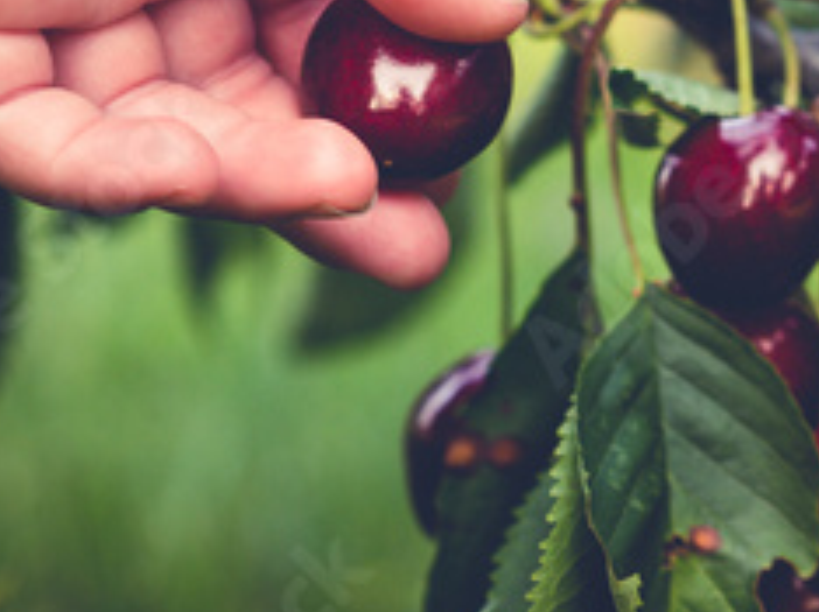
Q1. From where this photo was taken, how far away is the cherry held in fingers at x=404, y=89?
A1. The cherry held in fingers at x=404, y=89 sits about 25.6cm away.

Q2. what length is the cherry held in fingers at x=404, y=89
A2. Best guess, 2.2cm.

